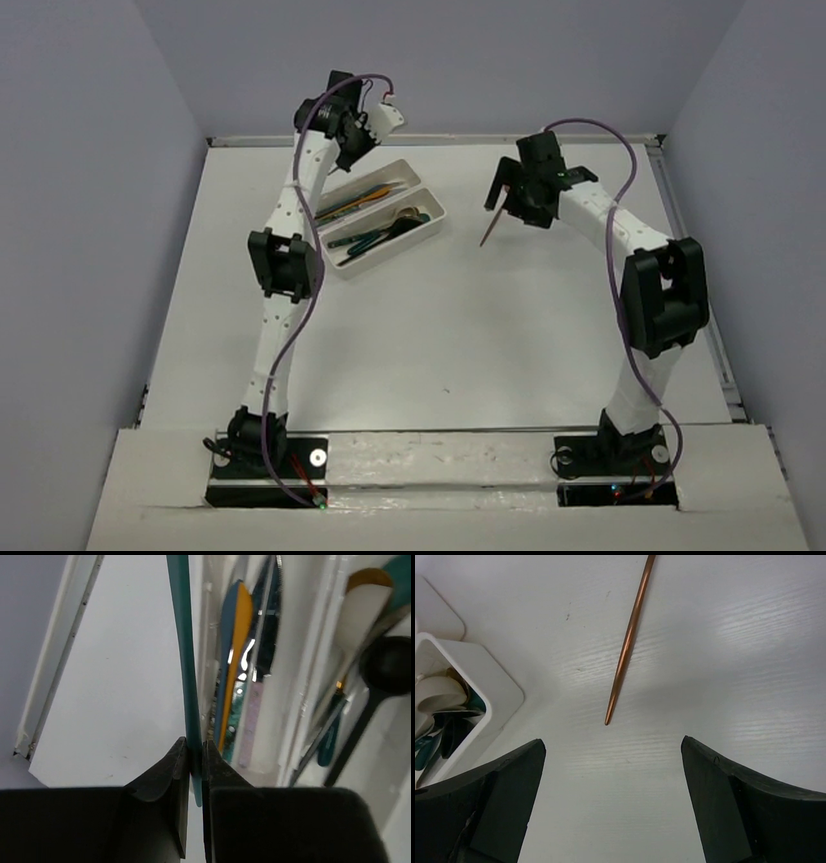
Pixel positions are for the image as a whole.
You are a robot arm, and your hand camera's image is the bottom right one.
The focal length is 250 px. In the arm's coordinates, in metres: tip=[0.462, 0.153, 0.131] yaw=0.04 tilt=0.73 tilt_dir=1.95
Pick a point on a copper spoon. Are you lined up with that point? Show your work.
Copper spoon: pixel (627, 645)
Spot straight below the gripper: (647, 711)
Error right in the picture ≈ -0.017 m
Error up in the picture ≈ 0.062 m
Picture right, in the arm's axes = (cos(yaw), sin(yaw)) = (cos(0.04), sin(0.04)) = (0.999, 0.040)
Picture up, in the arm's axes = (-sin(yaw), cos(yaw)) = (-0.040, 0.999)
Move = error right · picture right + error up · picture up = -0.017 · (0.999, 0.040) + 0.062 · (-0.040, 0.999) = (-0.019, 0.061) m
New position = tip + move = (0.462, 0.153) + (-0.019, 0.061) = (0.443, 0.214) m
Distance to move = √((-0.019)² + 0.061²) = 0.064 m
Lined up (within 0.02 m)? 0.064 ≥ 0.02, so no
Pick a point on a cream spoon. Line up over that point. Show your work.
Cream spoon: pixel (437, 692)
Spot straight below the gripper: (647, 711)
Error right in the picture ≈ -0.200 m
Error up in the picture ≈ 0.021 m
Picture right, in the arm's axes = (cos(yaw), sin(yaw)) = (cos(0.04), sin(0.04)) = (0.999, 0.040)
Picture up, in the arm's axes = (-sin(yaw), cos(yaw)) = (-0.040, 0.999)
Move = error right · picture right + error up · picture up = -0.200 · (0.999, 0.040) + 0.021 · (-0.040, 0.999) = (-0.201, 0.013) m
New position = tip + move = (0.462, 0.153) + (-0.201, 0.013) = (0.261, 0.166) m
Distance to move = √((-0.201)² + 0.013²) = 0.201 m
Lined up before moving (within 0.02 m)? 0.201 ≥ 0.02, so no
